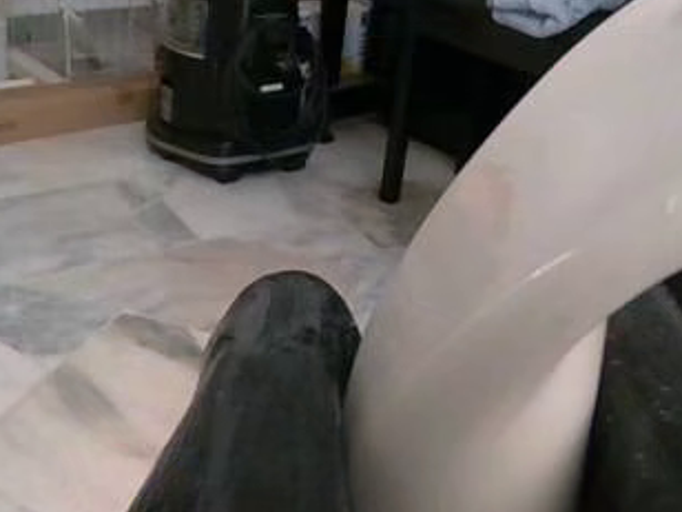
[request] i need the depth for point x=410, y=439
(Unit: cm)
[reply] 6 centimeters
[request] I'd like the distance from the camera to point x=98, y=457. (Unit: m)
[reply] 1.08 meters
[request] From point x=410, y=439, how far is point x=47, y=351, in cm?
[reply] 127 centimeters
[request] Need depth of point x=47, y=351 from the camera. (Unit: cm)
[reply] 126 centimeters
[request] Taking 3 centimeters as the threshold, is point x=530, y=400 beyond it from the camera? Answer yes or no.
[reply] yes
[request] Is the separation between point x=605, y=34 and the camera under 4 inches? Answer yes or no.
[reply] yes
